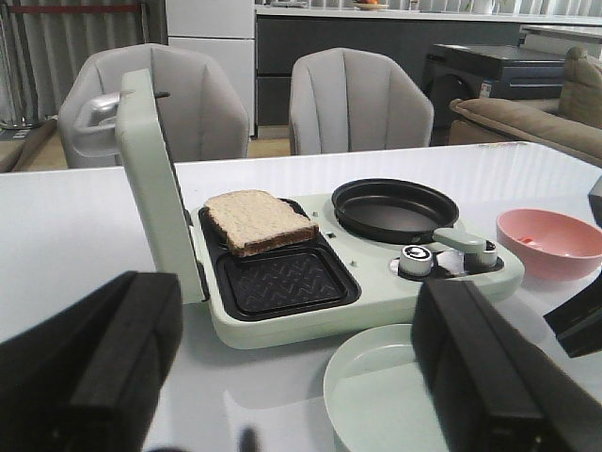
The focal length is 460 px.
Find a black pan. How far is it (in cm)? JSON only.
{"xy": [389, 211], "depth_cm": 64.1}
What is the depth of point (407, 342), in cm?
46.3
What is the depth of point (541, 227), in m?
0.66
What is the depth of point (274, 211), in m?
0.57
